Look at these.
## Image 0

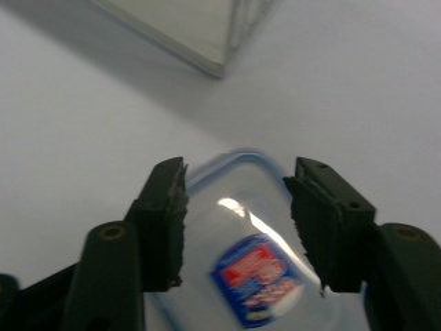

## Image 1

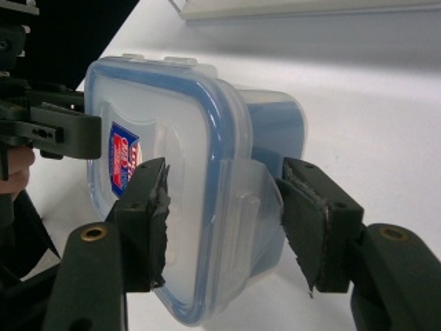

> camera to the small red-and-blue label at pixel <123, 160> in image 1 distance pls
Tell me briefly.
Estimated at 13.5 cm.
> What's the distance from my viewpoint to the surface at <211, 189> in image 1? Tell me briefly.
Estimated at 8.1 cm.
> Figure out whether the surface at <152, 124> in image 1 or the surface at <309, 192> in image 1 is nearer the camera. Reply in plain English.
The surface at <309, 192> in image 1, by the look of it.
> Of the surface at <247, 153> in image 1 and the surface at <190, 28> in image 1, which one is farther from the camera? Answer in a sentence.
That would be the surface at <190, 28> in image 1.
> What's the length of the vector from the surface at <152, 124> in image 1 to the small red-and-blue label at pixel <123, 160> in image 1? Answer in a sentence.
It's about 3.6 cm.
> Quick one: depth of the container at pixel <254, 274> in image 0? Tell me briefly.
19.6 cm, roughly.
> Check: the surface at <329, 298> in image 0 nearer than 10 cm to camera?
no
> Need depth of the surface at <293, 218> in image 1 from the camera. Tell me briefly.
About 8.9 cm.
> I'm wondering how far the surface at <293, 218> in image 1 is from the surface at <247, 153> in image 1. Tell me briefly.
Approximately 2.4 cm.
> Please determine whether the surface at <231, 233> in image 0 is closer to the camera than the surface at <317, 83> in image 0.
yes
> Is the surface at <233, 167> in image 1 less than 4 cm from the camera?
no
